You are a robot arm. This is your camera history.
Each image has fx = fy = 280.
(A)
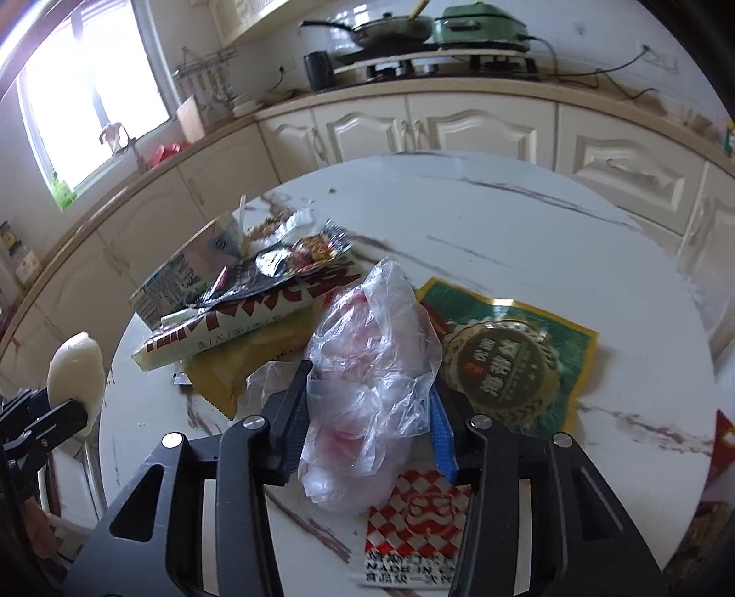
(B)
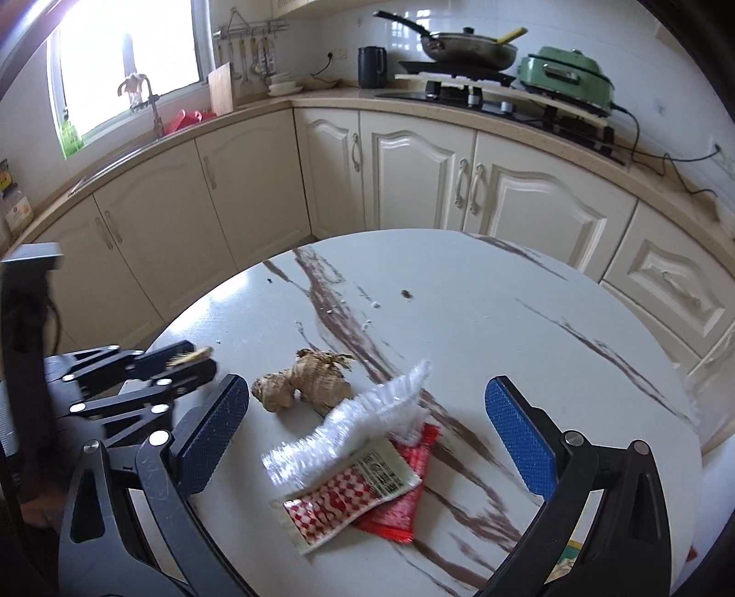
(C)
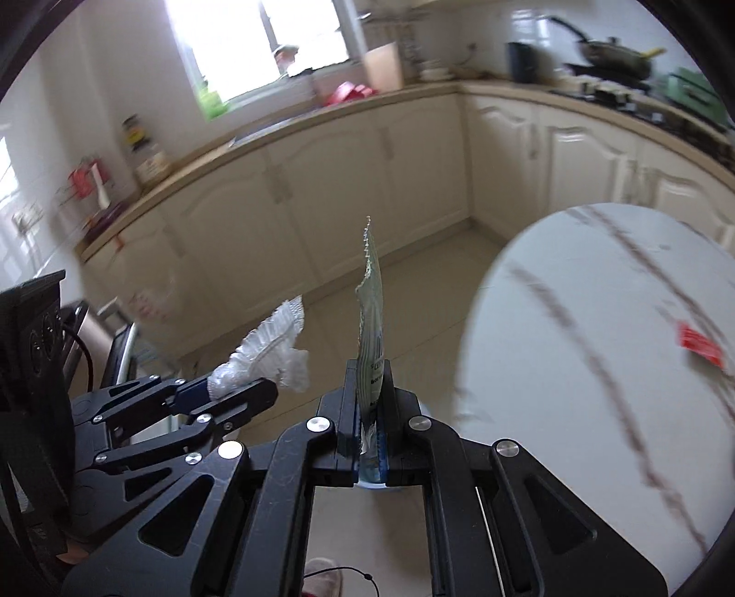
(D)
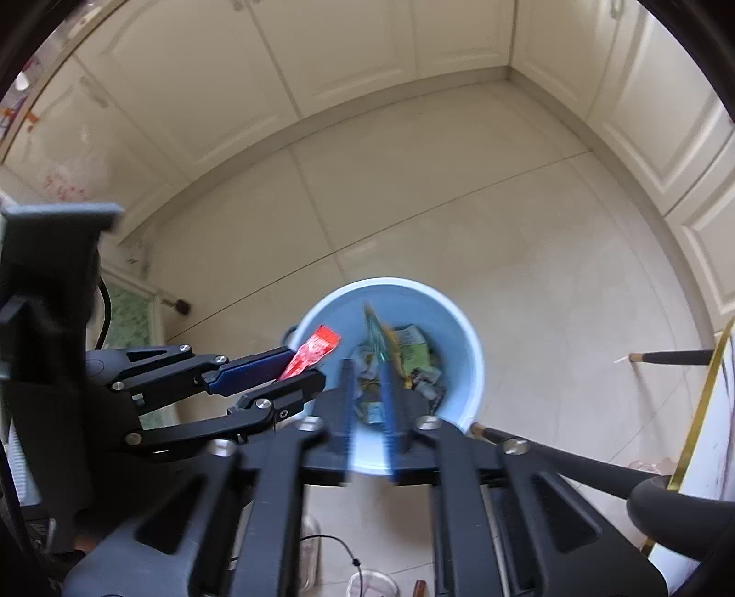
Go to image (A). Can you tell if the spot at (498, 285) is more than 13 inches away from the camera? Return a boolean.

False

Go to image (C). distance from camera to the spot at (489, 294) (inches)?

9.0 inches

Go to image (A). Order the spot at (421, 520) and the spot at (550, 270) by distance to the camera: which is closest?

The spot at (421, 520)

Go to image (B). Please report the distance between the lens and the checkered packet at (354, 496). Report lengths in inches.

5.1 inches

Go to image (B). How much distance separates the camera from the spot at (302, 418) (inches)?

6.9 inches

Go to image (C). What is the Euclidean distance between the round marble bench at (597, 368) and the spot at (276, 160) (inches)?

40.1 inches

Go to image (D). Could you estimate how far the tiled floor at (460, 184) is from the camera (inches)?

27.3 inches

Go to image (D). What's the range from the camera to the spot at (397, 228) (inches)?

26.9 inches

